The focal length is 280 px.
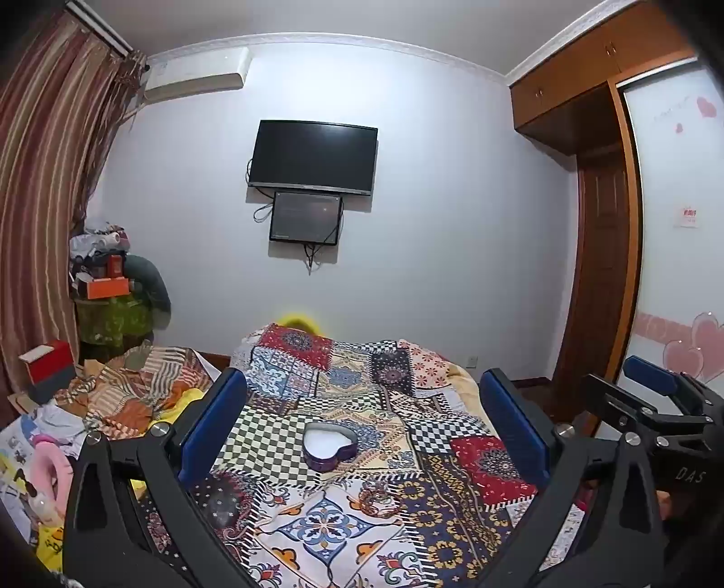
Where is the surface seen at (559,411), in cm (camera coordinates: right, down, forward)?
(145.1, 89.0, 153.8)

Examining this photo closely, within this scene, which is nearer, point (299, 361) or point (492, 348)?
point (299, 361)

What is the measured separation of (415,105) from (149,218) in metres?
1.95

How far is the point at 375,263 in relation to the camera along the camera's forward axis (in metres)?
1.67

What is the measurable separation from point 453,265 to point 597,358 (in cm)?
131.2

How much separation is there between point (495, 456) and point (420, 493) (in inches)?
8.70

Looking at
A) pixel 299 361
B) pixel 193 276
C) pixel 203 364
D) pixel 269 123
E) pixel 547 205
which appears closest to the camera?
pixel 299 361

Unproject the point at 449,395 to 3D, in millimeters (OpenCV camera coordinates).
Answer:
(267, 324, 792)

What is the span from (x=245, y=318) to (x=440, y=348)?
1.30m

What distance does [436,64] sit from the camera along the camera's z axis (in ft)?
4.92

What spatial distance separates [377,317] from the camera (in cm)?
172.6

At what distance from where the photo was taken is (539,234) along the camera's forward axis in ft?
5.85

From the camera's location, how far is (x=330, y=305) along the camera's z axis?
5.510ft

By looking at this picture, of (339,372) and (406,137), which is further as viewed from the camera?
(406,137)

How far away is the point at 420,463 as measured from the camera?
402 millimetres

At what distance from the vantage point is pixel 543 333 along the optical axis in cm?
192.3

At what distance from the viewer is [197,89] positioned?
1315 mm

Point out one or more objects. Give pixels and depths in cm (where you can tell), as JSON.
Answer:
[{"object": "wardrobe", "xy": [602, 253]}, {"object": "red box", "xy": [47, 367]}, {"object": "TV", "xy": [312, 156], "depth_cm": 145.5}, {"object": "purple heart-shaped box", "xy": [329, 447], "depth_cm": 42.7}, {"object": "patchwork bedspread", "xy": [353, 529], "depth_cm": 23.5}]
